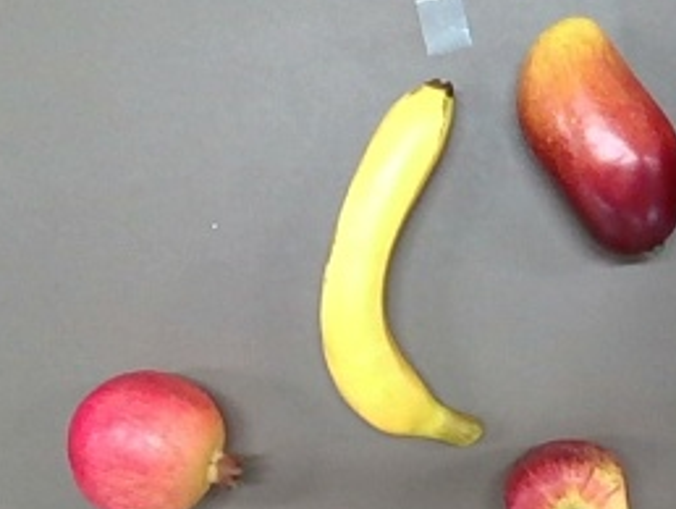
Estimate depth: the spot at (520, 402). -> About 54.4 centimetres
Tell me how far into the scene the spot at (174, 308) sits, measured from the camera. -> About 56.4 centimetres
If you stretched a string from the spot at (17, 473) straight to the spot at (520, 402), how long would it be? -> About 28.3 centimetres
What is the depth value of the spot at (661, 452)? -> About 53.5 centimetres
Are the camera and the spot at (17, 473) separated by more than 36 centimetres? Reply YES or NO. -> YES
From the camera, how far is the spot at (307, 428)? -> About 55.9 centimetres
